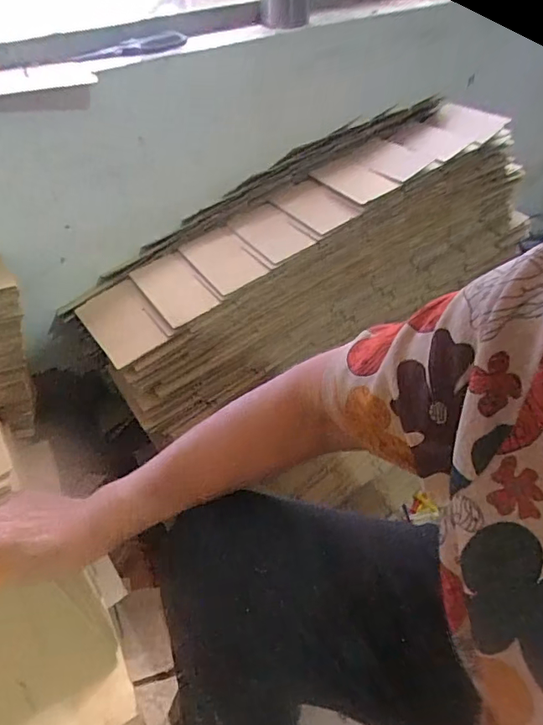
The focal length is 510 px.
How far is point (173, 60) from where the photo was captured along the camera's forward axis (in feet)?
2.500

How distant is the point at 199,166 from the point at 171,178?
0.203ft

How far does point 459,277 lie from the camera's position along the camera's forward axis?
88.0cm

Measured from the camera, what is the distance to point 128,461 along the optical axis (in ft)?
2.560

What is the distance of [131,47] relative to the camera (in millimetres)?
752

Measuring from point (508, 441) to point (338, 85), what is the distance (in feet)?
3.015

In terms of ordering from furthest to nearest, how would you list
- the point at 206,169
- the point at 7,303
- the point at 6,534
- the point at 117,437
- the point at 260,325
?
the point at 206,169 > the point at 117,437 > the point at 260,325 > the point at 7,303 > the point at 6,534

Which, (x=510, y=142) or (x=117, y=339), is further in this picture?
(x=510, y=142)

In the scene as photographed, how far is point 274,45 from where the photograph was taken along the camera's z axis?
842 mm

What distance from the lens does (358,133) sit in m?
0.835

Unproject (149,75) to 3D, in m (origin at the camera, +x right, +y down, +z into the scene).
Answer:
(-0.181, -0.426, 0.750)

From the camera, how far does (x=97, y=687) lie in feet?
1.659

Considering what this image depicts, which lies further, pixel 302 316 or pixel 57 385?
pixel 57 385

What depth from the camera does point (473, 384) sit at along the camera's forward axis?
256 mm

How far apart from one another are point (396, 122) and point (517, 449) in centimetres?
75.8

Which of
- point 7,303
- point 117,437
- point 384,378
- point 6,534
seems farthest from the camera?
point 117,437

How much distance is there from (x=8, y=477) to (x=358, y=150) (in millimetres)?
700

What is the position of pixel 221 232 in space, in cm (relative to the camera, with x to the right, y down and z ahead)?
(-7.4, -19.4, 75.1)

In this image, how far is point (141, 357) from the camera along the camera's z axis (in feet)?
2.068

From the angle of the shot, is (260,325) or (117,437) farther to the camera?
(117,437)

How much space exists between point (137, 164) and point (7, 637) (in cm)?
64.2

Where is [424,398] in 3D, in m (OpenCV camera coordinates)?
(0.091, 0.021, 0.302)

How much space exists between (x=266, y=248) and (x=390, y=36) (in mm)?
569
